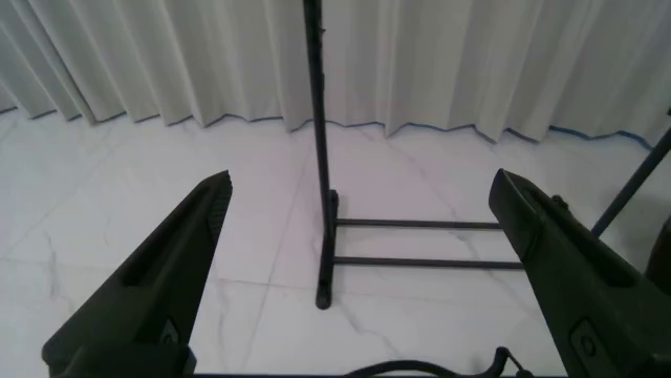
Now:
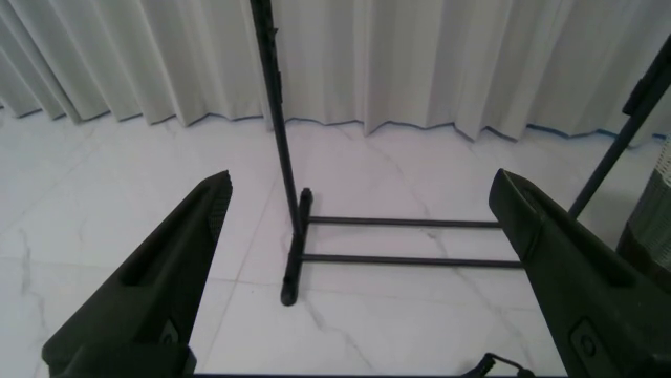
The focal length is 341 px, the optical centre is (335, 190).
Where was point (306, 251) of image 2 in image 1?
[337, 254]
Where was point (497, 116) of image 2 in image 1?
[520, 117]
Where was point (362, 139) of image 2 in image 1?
[383, 140]
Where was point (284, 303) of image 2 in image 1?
[319, 307]
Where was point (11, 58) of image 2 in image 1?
[28, 58]
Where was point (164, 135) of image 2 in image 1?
[181, 137]
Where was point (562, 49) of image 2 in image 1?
[588, 51]
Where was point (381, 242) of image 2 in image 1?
[411, 244]
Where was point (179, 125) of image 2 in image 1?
[197, 126]
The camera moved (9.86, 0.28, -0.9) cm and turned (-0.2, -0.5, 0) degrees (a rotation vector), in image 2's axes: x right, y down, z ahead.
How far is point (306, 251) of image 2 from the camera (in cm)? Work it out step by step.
Same point in image 1: (337, 254)
Lens distortion: small
With the camera's turn undone = (337, 254) rotated by (0.2, 0.5, 0) degrees = (340, 253)
Disparity in x = 340 - 306 = 34 px
Pixels from centre = 340 - 335 = 5 px
Depth = (focal length × move right - pixels from centre × move ahead) / disparity = (341 × 9.86 - 5 × (-0.9)) / 34 = (3362.26 - (-4.5)) / 34 = 3366.76 / 34 = 99.0 cm
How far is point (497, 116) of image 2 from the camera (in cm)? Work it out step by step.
Same point in image 1: (520, 117)
Lens distortion: small
With the camera's turn undone = (520, 117) rotated by (0.2, 0.5, 0) degrees = (524, 115)
Disparity in x = 524 - 497 = 27 px
Pixels from centre = 524 - 335 = 189 px
Depth = (focal length × move right - pixels from centre × move ahead) / disparity = (341 × 9.86 - 189 × (-0.9)) / 27 = (3362.26 - (-170.1)) / 27 = 3532.36 / 27 = 130.8 cm
